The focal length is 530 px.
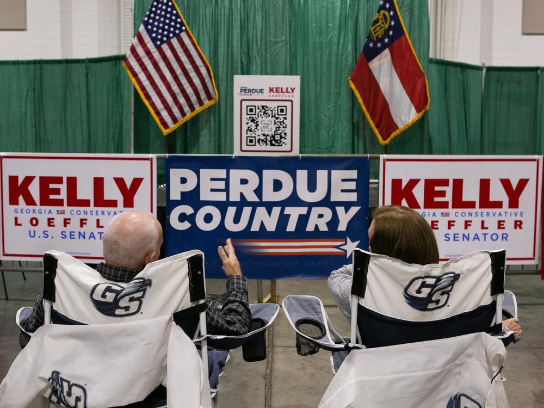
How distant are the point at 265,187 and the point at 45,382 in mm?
2597

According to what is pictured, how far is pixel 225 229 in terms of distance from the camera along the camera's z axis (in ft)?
13.9

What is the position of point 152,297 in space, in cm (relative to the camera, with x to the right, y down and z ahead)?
(-43, 33, 188)

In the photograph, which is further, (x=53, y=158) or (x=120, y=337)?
(x=53, y=158)

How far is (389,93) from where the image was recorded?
7262 mm

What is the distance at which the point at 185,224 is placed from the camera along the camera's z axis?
424 cm

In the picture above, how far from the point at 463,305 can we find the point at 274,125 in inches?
199

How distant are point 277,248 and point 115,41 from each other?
5766 mm

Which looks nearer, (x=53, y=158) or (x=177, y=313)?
(x=177, y=313)

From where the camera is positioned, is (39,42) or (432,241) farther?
(39,42)

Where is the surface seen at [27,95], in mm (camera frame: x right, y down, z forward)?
(-3628, -1610, 7871)

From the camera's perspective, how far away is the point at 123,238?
2.03m

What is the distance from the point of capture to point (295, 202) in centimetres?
422

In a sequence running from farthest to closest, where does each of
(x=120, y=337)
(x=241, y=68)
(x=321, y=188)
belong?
1. (x=241, y=68)
2. (x=321, y=188)
3. (x=120, y=337)

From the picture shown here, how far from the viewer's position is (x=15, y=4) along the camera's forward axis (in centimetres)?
840

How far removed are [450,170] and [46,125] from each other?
6.06 meters

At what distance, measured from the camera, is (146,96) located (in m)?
7.31

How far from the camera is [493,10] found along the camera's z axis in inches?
327

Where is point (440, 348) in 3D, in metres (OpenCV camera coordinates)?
(0.60, 0.51, 1.88)

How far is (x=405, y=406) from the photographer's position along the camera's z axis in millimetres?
1823

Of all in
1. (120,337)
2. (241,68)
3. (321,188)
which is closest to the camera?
(120,337)

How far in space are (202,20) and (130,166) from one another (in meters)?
3.89

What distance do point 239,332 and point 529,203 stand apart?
338 centimetres
